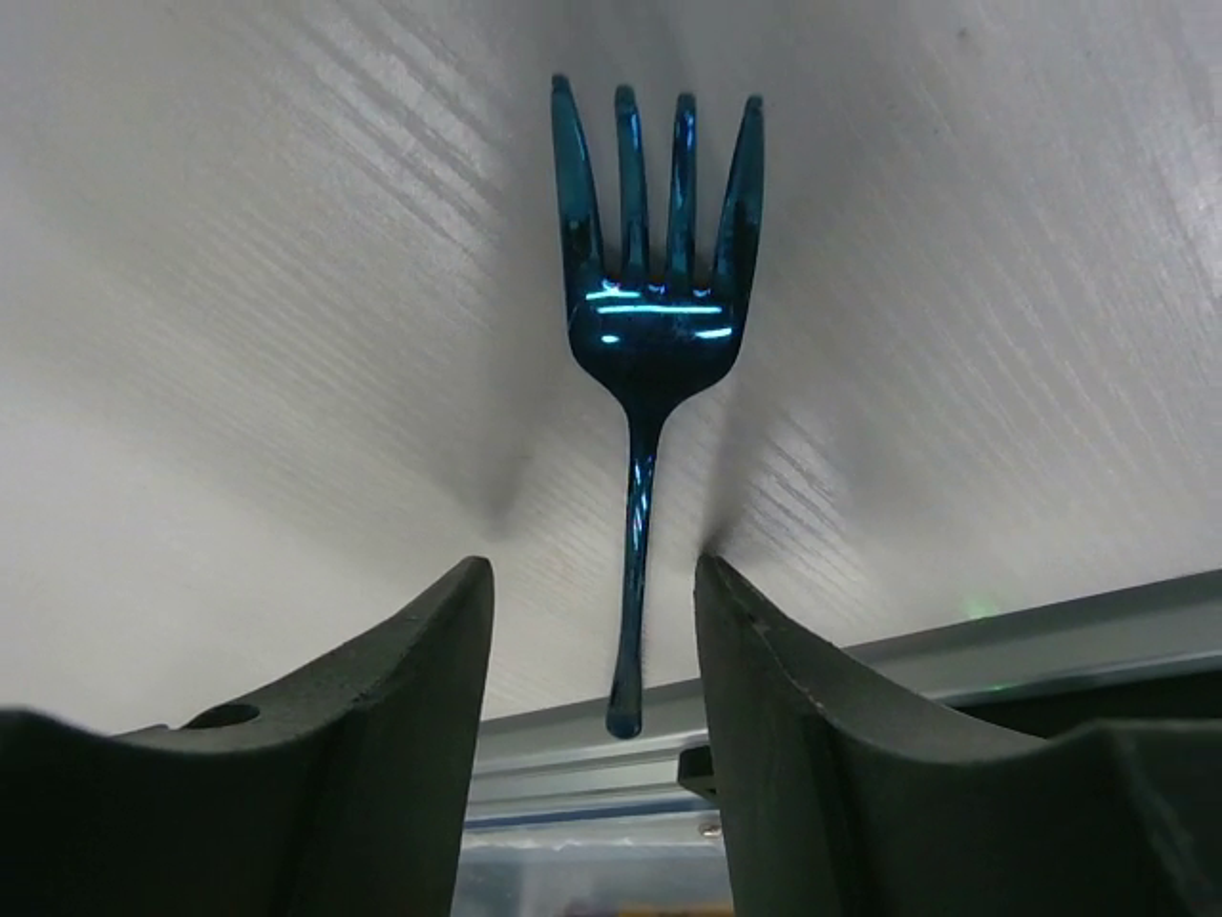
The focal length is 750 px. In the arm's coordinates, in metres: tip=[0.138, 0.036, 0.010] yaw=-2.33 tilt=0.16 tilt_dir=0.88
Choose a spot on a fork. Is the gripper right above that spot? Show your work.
Fork: at (650, 325)
Spot straight below the gripper: (595, 548)
Offset right in the picture ~ 0.008 m
Offset up in the picture ~ 0.064 m
Picture right, in the arm's axes = (cos(yaw), sin(yaw)) = (cos(-2.33), sin(-2.33)) = (-0.688, -0.725)
Picture up, in the arm's axes = (-sin(yaw), cos(yaw)) = (0.725, -0.688)
Move = offset right * picture right + offset up * picture up = 0.008 * (-0.688, -0.725) + 0.064 * (0.725, -0.688) = (0.041, -0.050) m
Target = tip + move = (0.138, 0.036) + (0.041, -0.050) = (0.179, -0.014) m
Length of the move = sqrt(0.041**2 + (-0.050)**2) = 0.065 m
Lined up (within 0.02 m)? 0.065 >= 0.02, so no
